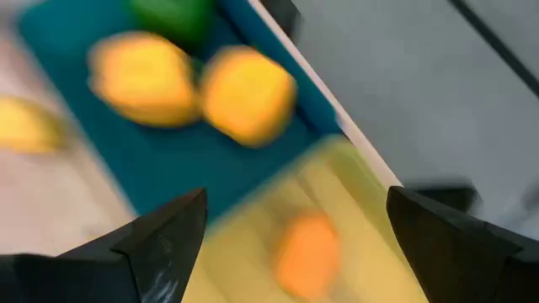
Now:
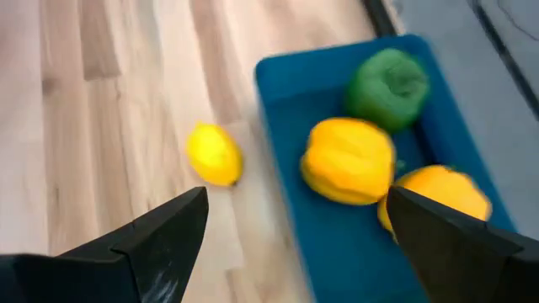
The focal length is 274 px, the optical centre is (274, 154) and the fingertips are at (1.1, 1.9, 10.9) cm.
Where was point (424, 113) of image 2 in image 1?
[220, 1]
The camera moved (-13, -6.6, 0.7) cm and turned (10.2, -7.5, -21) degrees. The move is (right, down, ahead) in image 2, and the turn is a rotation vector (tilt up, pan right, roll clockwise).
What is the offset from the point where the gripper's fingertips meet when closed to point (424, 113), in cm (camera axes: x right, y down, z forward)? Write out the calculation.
In image 1: (220, 1)
Lens distortion: small
With the camera's turn undone = (220, 1) rotated by (-10.2, 7.5, 21) degrees = (303, 57)
Disparity in x = 303 − 424 = -121 px
Pixels from centre = 303 − 274 = 29 px
Depth = (focal length × move right − pixels from centre × move ahead) / disparity = (274 × (-13) − 29 × 0.7) / (-121) = (-3562 − 20.3) / (-121) = -3582.3 / (-121) = 29.6 cm
Right of the camera ≈ 16.5 cm
Down from the camera ≈ -4.5 cm
From the fingertips = (right, down, depth) − fingertips = (16.5, -4.5, 29.6) − (1.1, 1.9, 10.9) = (15.4, -6.4, 18.7) cm
Between the fingers? no
